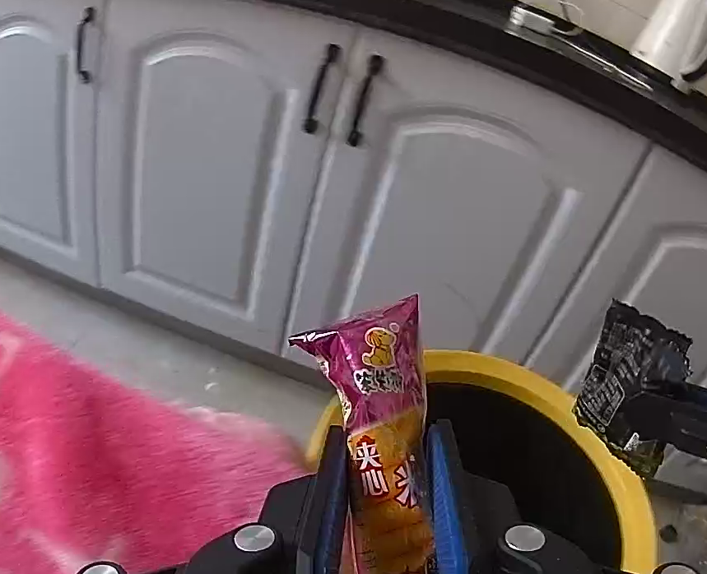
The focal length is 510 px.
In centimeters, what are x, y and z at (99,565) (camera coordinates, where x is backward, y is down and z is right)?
(-6.7, 4.5, -4.3)

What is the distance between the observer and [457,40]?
53.5 centimetres

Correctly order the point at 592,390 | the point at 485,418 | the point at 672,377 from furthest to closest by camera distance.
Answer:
the point at 485,418, the point at 592,390, the point at 672,377

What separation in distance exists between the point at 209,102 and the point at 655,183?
61.9 centimetres

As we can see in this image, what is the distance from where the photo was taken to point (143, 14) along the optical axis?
2.001ft

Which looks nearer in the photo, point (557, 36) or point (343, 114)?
point (343, 114)

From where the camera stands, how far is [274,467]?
240 millimetres

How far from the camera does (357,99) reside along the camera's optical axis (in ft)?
2.02

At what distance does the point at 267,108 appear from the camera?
65.7cm

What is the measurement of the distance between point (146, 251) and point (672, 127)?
843mm

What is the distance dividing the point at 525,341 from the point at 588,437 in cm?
39.0

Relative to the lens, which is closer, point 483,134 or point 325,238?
point 483,134

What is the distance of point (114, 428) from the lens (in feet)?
0.75

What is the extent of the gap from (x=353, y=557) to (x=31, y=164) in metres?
0.98

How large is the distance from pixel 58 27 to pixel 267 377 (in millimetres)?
762

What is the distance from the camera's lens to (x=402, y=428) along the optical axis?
10.8 cm

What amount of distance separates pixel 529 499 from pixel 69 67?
884 mm

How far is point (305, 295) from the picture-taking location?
0.82 m

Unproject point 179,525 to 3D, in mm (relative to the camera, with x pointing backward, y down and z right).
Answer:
(-201, 106, -80)

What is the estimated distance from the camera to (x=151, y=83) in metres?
0.67

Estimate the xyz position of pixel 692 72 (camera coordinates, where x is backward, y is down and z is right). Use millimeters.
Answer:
(-734, -419, 624)

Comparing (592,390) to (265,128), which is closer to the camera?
(592,390)

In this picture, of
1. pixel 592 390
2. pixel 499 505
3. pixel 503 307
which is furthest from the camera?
pixel 503 307
